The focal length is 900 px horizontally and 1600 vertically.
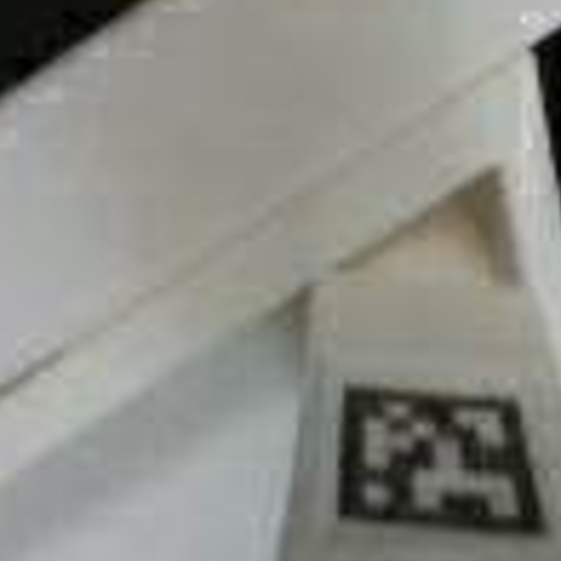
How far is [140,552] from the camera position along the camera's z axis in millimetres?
162

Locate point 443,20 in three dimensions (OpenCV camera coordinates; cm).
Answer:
(2.1, -1.9, 11.6)

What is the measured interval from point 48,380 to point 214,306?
0.078ft

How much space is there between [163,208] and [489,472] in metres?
0.058

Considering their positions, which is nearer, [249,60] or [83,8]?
[249,60]

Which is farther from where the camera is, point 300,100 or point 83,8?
point 83,8

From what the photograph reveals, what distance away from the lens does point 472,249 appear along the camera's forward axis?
13.4 cm

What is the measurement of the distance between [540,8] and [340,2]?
2.6cm

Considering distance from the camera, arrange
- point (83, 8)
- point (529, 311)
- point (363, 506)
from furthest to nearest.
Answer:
point (83, 8), point (529, 311), point (363, 506)

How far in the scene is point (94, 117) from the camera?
0.123 metres

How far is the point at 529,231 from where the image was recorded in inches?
4.69

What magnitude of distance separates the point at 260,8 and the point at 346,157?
0.051 feet

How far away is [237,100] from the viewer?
12.1 centimetres

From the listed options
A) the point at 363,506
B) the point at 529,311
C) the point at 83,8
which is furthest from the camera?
the point at 83,8

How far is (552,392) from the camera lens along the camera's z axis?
0.302ft

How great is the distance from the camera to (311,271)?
124 millimetres

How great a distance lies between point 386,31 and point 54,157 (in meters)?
0.045

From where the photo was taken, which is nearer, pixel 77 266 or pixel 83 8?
pixel 77 266

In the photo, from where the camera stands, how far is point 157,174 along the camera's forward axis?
12.3cm

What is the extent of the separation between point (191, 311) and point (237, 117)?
0.017 meters

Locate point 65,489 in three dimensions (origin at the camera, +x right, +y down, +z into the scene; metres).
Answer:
(-0.036, 0.020, 0.161)

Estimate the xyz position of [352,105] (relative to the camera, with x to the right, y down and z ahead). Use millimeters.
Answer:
(9, -13, 119)

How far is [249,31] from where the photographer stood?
0.390 ft
